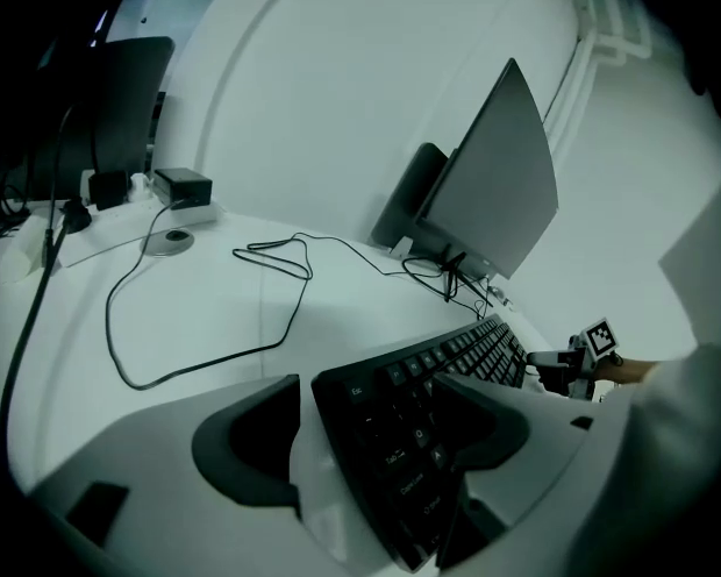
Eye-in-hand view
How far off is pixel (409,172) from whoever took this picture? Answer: 30 centimetres
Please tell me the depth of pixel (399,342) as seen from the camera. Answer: 20 centimetres
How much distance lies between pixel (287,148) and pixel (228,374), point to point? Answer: 39 centimetres
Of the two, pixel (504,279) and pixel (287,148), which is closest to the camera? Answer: Pixel (287,148)
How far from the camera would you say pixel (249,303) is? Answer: 15 centimetres
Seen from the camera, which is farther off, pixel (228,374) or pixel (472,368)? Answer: Pixel (472,368)
